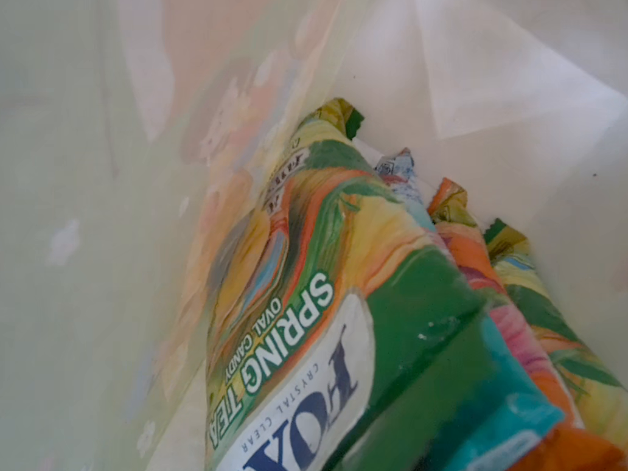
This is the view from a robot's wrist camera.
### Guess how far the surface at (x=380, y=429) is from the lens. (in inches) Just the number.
3.3

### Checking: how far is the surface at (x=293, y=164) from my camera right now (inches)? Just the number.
6.9

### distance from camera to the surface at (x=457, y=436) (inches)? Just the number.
2.9

